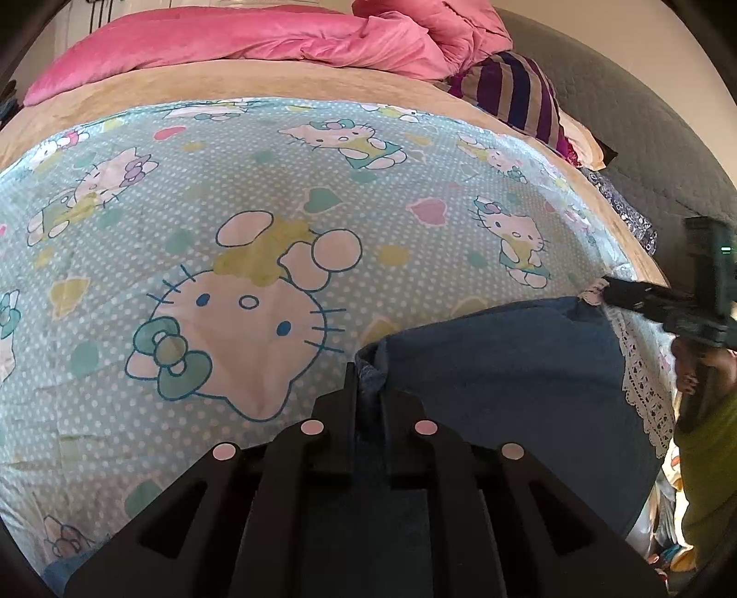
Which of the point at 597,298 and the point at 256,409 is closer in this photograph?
the point at 256,409

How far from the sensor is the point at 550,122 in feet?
1.940

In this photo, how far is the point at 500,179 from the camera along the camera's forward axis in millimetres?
304

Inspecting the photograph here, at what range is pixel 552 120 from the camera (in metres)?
0.591

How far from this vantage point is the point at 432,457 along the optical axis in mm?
65

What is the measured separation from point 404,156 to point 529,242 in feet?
0.492

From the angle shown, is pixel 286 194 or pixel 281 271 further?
pixel 286 194

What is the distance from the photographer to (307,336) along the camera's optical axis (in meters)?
0.129

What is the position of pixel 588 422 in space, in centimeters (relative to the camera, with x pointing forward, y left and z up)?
(13.1, -14.7, -7.9)

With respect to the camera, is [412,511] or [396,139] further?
[396,139]

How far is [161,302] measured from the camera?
11.4cm

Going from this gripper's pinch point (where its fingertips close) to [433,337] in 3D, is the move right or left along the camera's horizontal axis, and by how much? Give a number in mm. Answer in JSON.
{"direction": "right", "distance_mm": 34}

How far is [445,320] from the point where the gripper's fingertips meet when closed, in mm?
57

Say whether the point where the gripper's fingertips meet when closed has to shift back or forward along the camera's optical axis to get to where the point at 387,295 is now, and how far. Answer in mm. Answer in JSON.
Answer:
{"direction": "forward", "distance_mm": 23}

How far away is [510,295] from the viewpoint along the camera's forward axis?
186 millimetres

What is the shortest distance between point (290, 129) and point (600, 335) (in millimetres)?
330

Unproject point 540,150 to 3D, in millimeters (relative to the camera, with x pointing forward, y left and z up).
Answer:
(548, -448, 393)

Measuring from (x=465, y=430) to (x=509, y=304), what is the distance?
9.6 centimetres

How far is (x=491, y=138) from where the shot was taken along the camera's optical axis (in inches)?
15.92

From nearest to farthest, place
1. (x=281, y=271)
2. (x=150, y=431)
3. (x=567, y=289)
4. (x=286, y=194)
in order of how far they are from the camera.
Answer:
1. (x=150, y=431)
2. (x=281, y=271)
3. (x=286, y=194)
4. (x=567, y=289)

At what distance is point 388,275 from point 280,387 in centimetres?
8.7

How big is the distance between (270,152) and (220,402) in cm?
19.2

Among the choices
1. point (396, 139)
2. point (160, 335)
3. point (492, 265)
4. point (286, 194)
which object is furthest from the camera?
point (396, 139)

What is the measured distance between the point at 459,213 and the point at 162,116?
33.2 centimetres

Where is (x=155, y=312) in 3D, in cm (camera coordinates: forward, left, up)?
(11.0, 10.3, -0.4)

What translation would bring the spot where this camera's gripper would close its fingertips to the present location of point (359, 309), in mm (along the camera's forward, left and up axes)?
(14, 3, 31)

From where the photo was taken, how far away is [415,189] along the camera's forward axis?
0.222m
